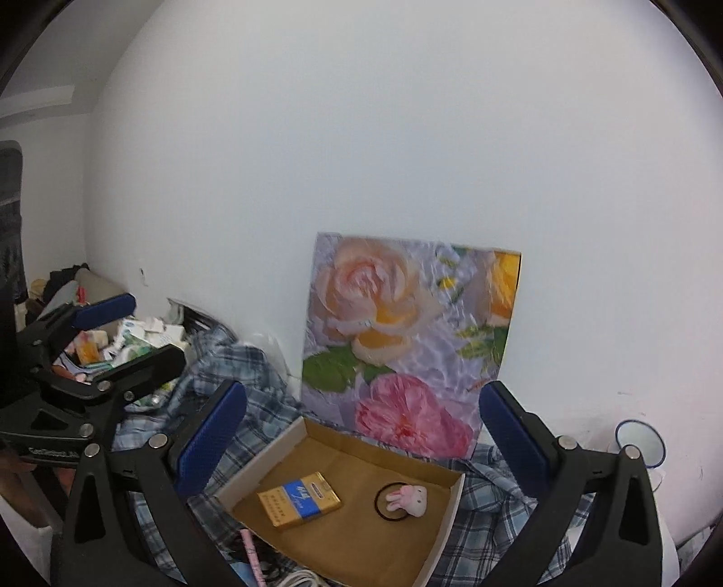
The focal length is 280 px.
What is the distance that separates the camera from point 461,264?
331mm

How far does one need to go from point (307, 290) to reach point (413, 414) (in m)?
0.271

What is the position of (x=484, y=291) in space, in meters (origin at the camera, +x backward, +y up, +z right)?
(-0.318, 0.012, 0.151)

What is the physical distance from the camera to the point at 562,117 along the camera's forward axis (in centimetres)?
23.4

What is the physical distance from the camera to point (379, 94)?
1.108 ft

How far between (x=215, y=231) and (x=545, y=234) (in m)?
0.637

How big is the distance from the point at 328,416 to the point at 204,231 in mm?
511

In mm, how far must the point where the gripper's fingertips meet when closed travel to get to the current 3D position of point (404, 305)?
247

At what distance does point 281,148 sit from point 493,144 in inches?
14.05

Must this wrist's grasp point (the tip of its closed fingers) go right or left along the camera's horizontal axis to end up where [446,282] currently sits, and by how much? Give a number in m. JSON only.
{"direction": "right", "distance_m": 0.107}

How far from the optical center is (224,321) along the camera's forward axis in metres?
0.619

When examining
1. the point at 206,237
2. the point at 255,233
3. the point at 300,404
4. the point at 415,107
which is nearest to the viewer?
the point at 415,107

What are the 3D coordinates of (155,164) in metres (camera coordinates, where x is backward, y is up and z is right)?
(-0.661, 0.467, -0.699)

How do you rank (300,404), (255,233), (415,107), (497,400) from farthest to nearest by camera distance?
(255,233), (300,404), (415,107), (497,400)

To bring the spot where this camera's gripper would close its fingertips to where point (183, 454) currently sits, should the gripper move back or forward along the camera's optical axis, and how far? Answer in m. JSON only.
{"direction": "back", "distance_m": 0.071}

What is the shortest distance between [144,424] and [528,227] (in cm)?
64.1

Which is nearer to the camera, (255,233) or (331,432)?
(331,432)

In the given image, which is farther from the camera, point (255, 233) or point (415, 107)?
point (255, 233)

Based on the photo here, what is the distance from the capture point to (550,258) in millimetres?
297

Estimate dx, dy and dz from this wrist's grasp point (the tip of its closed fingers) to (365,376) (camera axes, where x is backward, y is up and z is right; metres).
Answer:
(-0.268, -0.073, 0.006)

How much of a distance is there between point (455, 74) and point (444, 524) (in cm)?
57.8

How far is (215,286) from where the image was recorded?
60.5 centimetres

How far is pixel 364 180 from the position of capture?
0.386 meters

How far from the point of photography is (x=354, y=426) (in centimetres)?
40.9

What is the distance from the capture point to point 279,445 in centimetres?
32.9

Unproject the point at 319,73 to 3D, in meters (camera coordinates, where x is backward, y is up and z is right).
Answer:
(-0.366, 0.406, -0.075)
